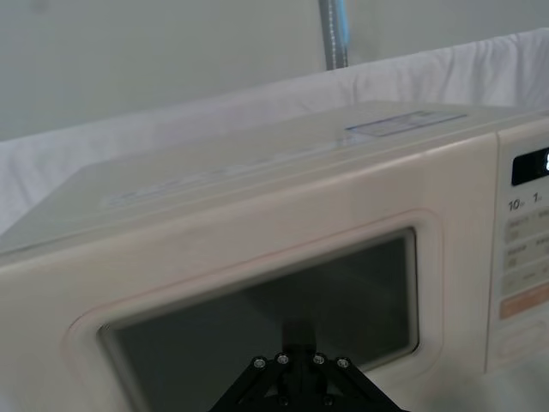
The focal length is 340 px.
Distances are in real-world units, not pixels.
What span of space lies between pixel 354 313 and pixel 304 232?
0.298 ft

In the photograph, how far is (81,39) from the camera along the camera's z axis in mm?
667

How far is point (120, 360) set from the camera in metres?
0.211

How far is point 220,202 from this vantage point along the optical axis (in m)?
0.205

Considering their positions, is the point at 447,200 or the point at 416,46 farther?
the point at 416,46

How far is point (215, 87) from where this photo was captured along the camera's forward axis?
75.7cm

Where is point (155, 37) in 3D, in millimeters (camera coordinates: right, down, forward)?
(-252, -352, 700)

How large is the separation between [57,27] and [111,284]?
2.263 ft

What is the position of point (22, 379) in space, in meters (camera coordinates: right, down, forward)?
(-0.144, 0.098, 0.190)

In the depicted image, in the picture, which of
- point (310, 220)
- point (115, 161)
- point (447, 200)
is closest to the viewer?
point (310, 220)

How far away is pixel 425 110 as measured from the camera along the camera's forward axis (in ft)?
1.188

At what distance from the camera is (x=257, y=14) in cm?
73.6

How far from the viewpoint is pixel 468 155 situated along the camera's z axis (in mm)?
238

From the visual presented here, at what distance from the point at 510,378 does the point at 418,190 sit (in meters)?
0.245

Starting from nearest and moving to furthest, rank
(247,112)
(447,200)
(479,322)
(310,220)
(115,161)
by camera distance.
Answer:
(310,220), (447,200), (479,322), (115,161), (247,112)

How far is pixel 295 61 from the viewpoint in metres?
0.781

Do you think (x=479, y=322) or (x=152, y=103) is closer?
(x=479, y=322)

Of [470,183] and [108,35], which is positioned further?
[108,35]

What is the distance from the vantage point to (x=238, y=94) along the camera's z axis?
52.9cm

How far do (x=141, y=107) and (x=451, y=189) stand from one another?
0.670 meters

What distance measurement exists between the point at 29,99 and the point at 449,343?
81.2 cm

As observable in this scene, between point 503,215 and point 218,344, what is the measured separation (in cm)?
23.5

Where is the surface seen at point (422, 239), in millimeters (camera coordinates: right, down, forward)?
(107, 24, 249)
